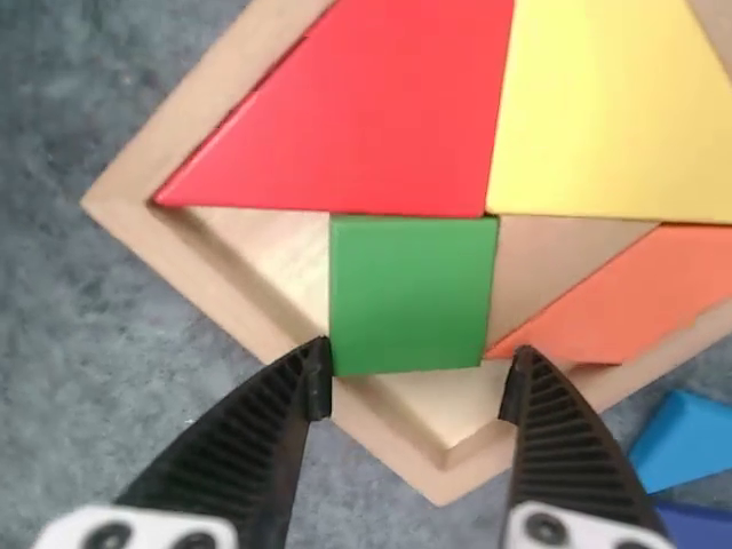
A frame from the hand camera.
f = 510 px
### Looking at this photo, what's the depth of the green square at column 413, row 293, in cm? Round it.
Roughly 12cm

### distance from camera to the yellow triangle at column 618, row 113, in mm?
Roughly 104mm

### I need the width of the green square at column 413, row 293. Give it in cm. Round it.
Roughly 4cm

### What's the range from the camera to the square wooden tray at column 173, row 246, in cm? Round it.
Roughly 12cm

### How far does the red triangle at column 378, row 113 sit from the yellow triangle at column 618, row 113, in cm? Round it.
Roughly 5cm

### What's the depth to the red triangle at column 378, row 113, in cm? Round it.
Roughly 10cm

